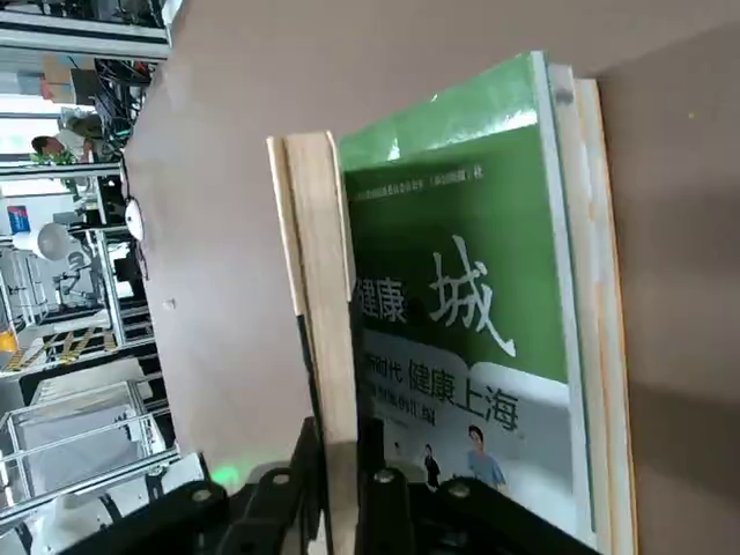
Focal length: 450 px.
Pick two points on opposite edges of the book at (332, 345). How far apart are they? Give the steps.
Real size ≈ 10.5 cm
Endpoints: (300, 134), (357, 501)
Size in pixels = √((357 − 300)² + (501 − 134)²) = 371 px
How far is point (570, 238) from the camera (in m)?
0.154
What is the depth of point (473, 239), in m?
0.184
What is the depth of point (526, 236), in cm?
16.1
